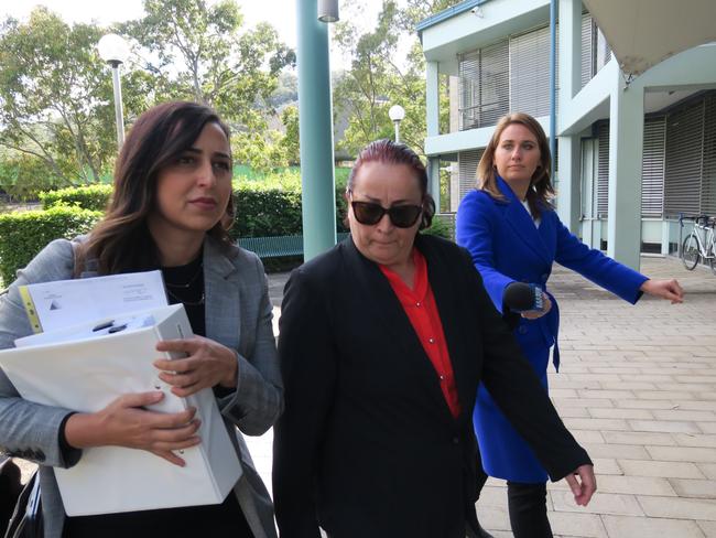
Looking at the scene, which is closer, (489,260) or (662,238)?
(489,260)

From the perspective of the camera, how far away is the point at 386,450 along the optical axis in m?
1.58

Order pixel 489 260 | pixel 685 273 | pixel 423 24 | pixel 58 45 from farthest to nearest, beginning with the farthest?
pixel 58 45
pixel 423 24
pixel 685 273
pixel 489 260

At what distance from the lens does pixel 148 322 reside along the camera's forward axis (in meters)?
1.13

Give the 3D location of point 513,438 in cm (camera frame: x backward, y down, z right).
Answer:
(-238, 72, 66)

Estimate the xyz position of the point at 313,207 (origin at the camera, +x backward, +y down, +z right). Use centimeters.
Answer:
(-392, -43, -31)

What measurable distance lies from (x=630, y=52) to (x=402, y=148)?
23.1ft

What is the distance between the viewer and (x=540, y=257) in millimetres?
2451

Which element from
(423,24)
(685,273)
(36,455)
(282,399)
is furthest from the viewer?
(423,24)

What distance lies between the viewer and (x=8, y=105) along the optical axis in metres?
22.1

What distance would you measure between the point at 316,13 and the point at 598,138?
13.9 m

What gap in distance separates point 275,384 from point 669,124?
53.9 ft

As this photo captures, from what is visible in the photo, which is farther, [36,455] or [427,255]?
[427,255]

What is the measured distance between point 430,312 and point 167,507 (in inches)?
33.9

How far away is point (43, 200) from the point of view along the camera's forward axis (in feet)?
41.6

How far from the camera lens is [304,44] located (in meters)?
3.69

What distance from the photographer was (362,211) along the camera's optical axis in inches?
63.5

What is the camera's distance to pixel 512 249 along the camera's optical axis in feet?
7.94

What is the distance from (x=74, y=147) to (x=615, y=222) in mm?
21976

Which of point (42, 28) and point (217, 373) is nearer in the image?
point (217, 373)

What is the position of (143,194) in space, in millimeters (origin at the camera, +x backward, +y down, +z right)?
(-1418, -187, -539)

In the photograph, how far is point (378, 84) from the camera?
98.4 feet

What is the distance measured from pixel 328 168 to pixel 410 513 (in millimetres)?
2724
